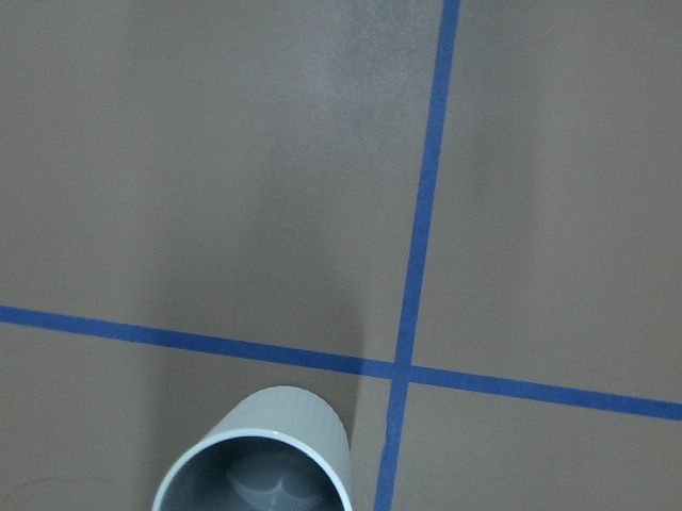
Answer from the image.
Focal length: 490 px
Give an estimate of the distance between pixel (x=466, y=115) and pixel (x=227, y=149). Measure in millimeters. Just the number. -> 146
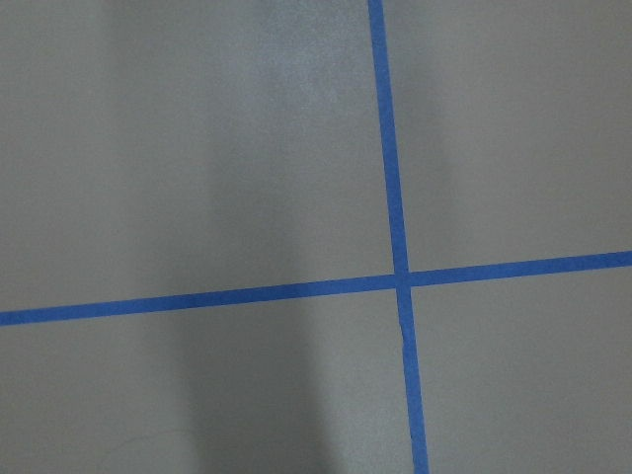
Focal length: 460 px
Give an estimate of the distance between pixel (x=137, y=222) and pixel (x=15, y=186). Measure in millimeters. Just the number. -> 96
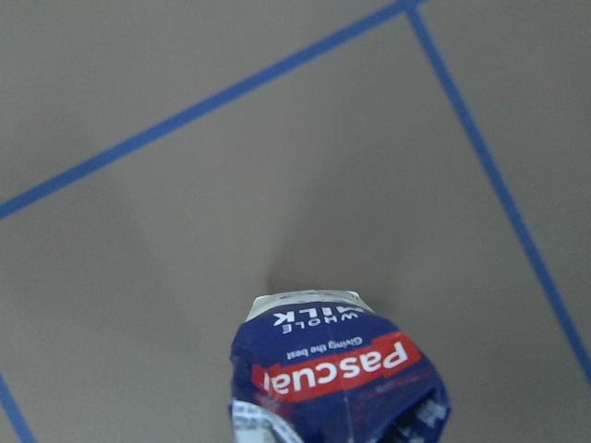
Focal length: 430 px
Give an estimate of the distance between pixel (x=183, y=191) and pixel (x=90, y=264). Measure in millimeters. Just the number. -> 90
